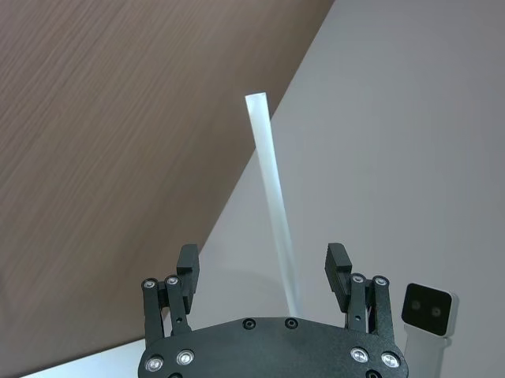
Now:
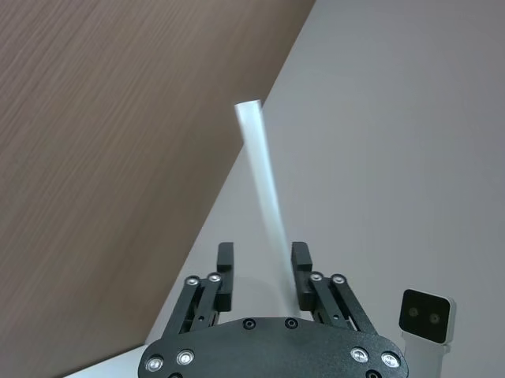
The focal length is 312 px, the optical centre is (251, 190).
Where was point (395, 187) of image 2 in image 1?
[409, 187]
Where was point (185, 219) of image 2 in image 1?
[199, 213]
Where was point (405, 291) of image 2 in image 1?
[409, 285]
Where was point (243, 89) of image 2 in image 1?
[259, 88]
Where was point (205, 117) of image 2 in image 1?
[221, 115]
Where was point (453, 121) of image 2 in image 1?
[471, 122]
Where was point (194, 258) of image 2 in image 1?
[208, 252]
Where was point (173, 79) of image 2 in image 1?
[191, 77]
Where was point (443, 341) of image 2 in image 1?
[443, 333]
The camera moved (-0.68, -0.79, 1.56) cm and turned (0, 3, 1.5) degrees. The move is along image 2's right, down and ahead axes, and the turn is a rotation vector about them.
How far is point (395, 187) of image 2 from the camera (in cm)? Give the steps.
In image 1: (409, 187)
Lens distortion: small
Corrected for the turn = (409, 187) rotated by (0, -3, -1.5) degrees = (389, 183)
Parallax in x = 389 - 395 = -6 px, too small to triangulate
Depth ≈ 74.0 cm
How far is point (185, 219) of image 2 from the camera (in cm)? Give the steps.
In image 1: (199, 213)
Lens distortion: small
Corrected for the turn = (199, 213) rotated by (0, -3, -1.5) degrees = (183, 215)
Parallax in y = 215 - 219 = -4 px, too small to triangulate
Depth ≈ 70.5 cm
